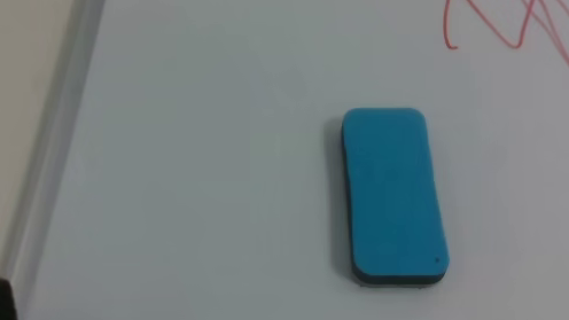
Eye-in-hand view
Does a 10 centimetres opening suffice to grasp the eraser at x=394, y=195 across its width?
Yes
If you measured straight from the eraser at x=394, y=195 to the scribble at x=523, y=28 with a ruler, what would you get? Answer in a sentence.
Going straight from the eraser at x=394, y=195 to the scribble at x=523, y=28 covers 17.5 centimetres.
Quick one: depth of the scribble at x=523, y=28? Answer in a sentence.
The range from the camera to the scribble at x=523, y=28 is 47.9 centimetres.
